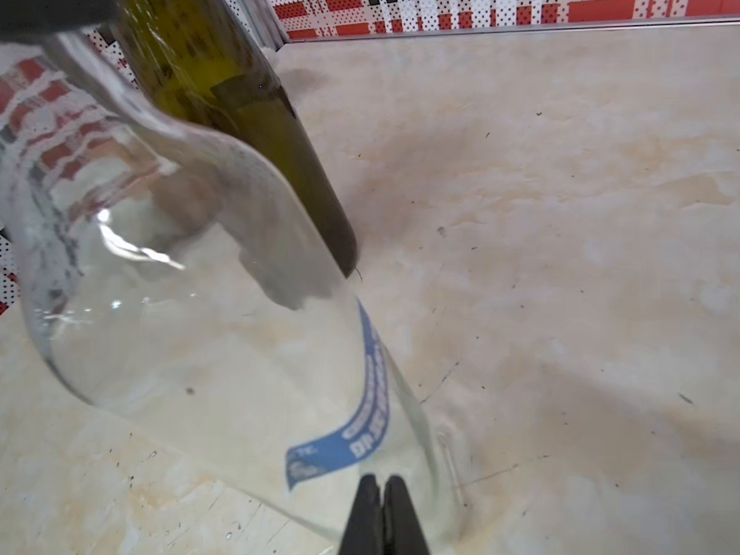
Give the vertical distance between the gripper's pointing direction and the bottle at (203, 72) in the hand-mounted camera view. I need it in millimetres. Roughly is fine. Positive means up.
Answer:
77
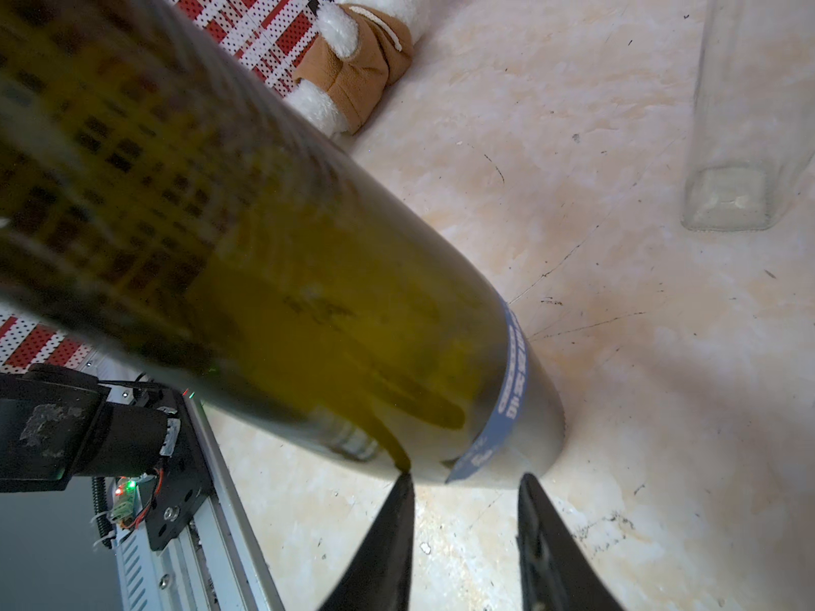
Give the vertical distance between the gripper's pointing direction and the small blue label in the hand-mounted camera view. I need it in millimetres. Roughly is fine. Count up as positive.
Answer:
2
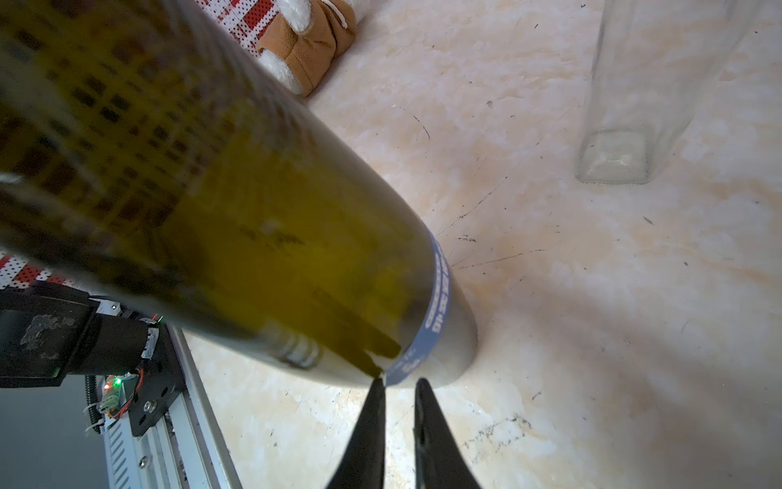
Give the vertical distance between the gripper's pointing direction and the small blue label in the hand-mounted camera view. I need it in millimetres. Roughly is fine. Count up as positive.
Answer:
29
